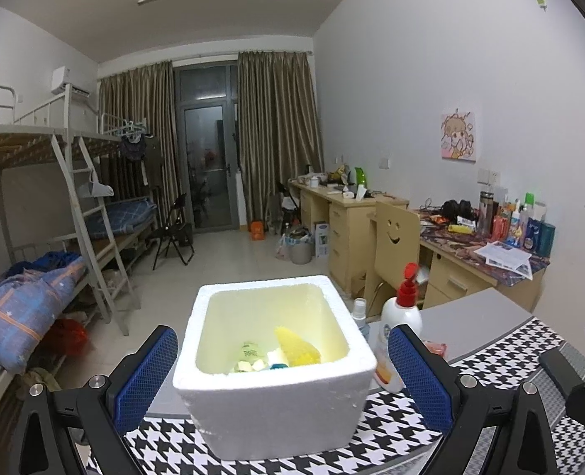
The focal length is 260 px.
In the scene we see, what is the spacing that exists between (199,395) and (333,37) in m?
3.66

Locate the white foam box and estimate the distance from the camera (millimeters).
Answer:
(276, 403), 181 millimeters

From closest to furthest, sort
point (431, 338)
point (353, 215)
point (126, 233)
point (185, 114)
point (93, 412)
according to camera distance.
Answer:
point (93, 412), point (431, 338), point (353, 215), point (126, 233), point (185, 114)

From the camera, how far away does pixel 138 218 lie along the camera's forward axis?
268.5cm

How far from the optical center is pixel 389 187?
2151mm

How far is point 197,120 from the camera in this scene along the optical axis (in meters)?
3.35

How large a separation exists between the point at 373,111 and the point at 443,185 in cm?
113.1

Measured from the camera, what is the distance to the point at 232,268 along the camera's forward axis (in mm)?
2582

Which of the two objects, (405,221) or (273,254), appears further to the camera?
(273,254)

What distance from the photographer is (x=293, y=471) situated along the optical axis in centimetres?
20.5

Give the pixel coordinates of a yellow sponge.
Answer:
(295,347)

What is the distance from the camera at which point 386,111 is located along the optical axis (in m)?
1.98

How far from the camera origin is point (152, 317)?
1.72 metres

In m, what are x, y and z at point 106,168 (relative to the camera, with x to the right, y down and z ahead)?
(-2.746, -1.087, 2.981)

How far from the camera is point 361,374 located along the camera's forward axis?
18.5 cm

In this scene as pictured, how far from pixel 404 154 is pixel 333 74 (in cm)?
177.1

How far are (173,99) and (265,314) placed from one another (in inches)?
149.66

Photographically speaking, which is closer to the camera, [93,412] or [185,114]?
[93,412]

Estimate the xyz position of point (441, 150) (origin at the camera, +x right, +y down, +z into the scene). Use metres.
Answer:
(1.003, -0.594, 1.440)
